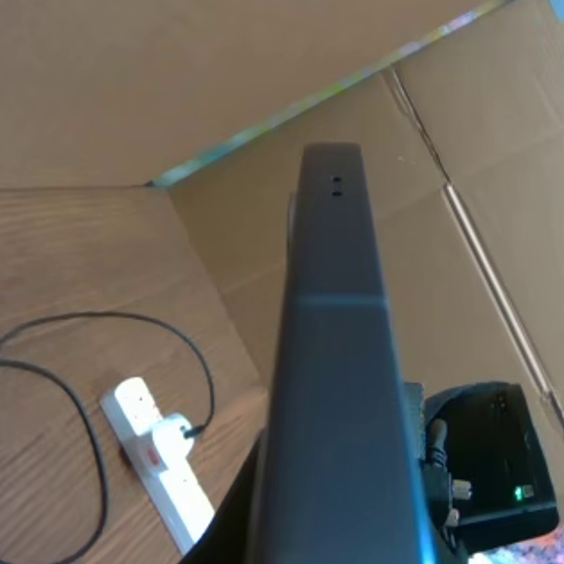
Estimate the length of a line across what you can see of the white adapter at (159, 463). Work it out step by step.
Physical size ≈ 6.6 cm
Opposite edges: (138, 475), (192, 446)
Size in pixels = √((192 − 138)² + (475 − 446)²) = 61 px
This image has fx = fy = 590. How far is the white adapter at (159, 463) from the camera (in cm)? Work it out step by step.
Depth = focal length × physical size / size in pixels = 590 × 6.6 / 61 = 63.8 cm
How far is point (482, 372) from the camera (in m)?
0.96
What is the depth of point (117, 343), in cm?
71.8
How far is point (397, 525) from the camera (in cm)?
5.6
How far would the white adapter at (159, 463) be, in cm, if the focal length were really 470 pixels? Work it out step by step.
Depth = focal length × physical size / size in pixels = 470 × 6.6 / 61 = 50.9 cm
